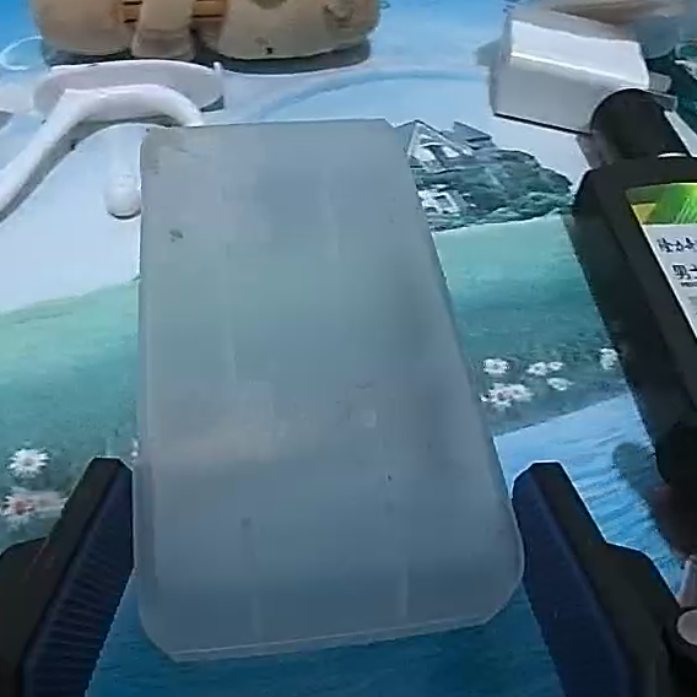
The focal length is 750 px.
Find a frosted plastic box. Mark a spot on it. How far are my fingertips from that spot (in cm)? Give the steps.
Where the fingertips would meet: at (319, 473), depth: about 13.1 cm
Frosted plastic box: at (319, 490), depth: about 10.9 cm
Forward = object depth - fingertip depth = 10.9 - 13.1 = -2.2 cm
Right of the fingertips: about 0.0 cm
Down from the fingertips: about -0.3 cm
Total distance = sqrt(forward^2 + right^2 + down^2) = sqrt((-2.2)^2 + 0.0^2 + (-0.3)^2) = 2.2 cm
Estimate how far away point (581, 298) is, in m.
0.18
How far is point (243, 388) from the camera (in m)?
0.12
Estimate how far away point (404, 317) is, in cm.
13.5
